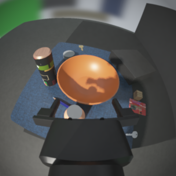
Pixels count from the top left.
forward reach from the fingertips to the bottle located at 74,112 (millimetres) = 7
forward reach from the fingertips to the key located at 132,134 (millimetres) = 28
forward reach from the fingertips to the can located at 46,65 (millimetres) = 97
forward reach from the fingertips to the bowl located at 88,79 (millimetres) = 191
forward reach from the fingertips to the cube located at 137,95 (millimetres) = 130
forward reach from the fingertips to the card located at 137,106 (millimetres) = 116
